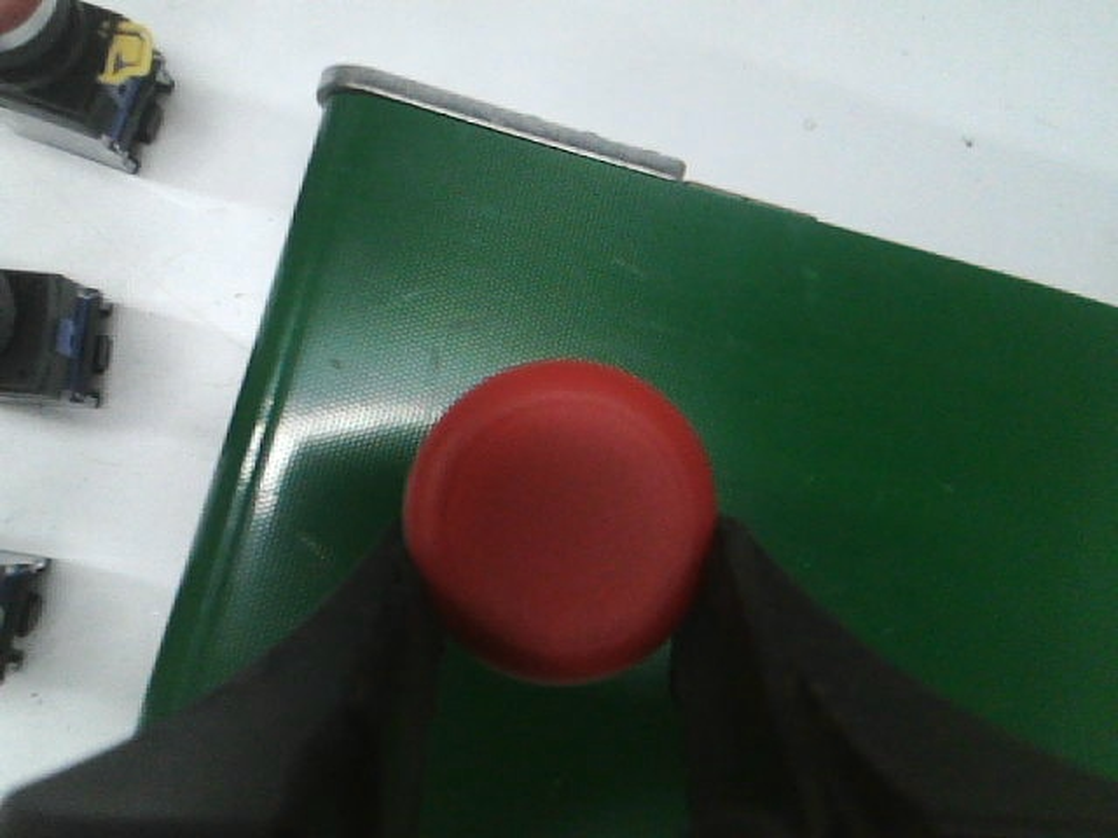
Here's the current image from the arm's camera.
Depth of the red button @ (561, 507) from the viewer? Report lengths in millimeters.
111
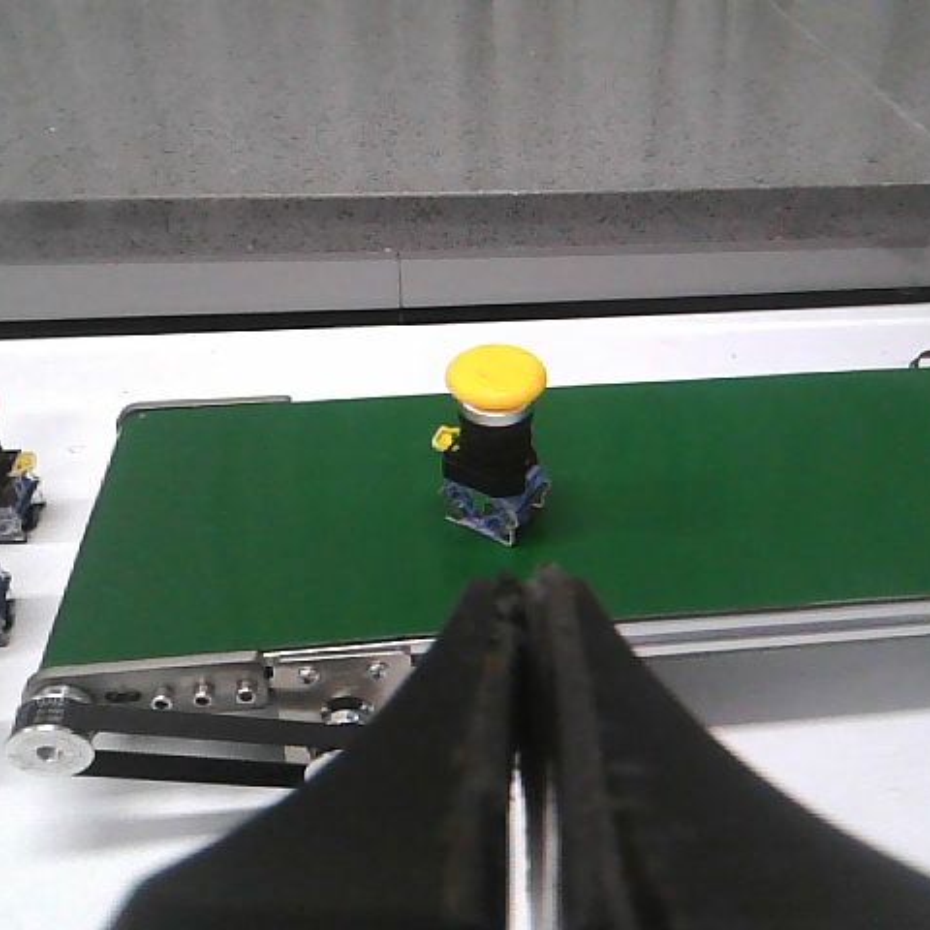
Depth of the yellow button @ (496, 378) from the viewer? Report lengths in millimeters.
342
